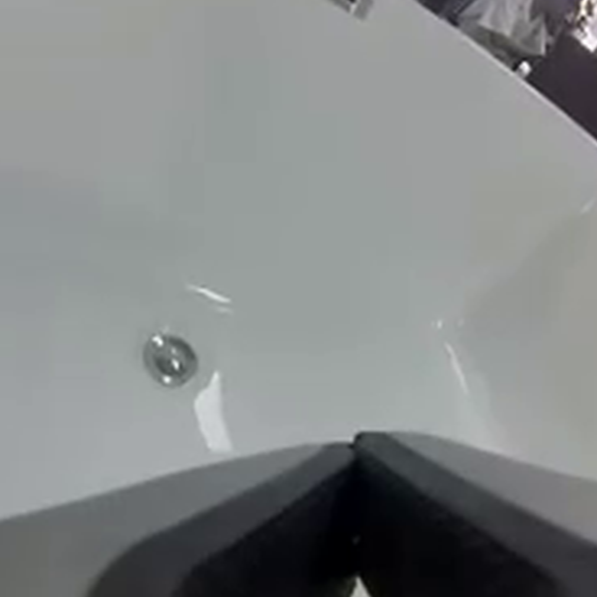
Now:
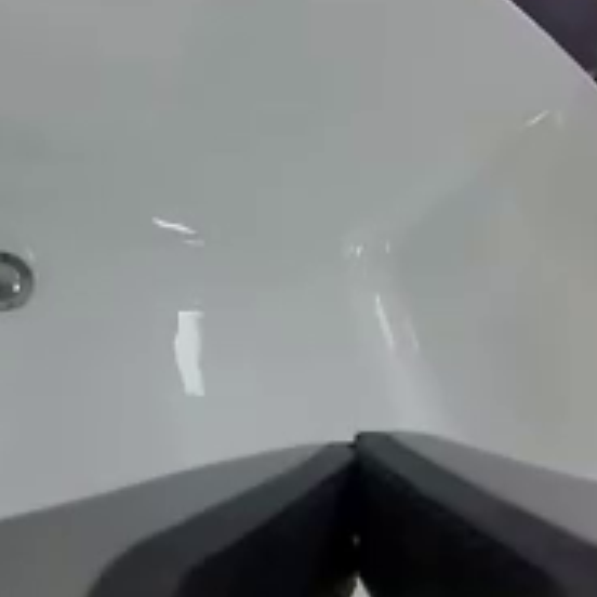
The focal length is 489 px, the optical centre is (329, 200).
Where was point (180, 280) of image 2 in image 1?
[303, 356]
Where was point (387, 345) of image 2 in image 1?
[468, 406]
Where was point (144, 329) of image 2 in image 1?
[281, 400]
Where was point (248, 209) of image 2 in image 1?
[357, 292]
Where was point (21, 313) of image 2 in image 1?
[182, 390]
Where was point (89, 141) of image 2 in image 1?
[238, 239]
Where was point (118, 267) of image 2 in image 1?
[254, 346]
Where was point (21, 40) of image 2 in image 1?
[195, 157]
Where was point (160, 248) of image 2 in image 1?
[284, 328]
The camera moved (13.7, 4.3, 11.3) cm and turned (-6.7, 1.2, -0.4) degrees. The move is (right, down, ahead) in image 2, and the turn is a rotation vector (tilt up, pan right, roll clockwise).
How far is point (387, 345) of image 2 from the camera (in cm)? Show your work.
Same point in image 1: (468, 406)
Lens distortion: too large to triangulate
Estimated depth: about 75.7 cm
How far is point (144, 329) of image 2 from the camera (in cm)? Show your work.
Same point in image 1: (281, 400)
Lens distortion: too large to triangulate
Estimated depth: about 54.5 cm
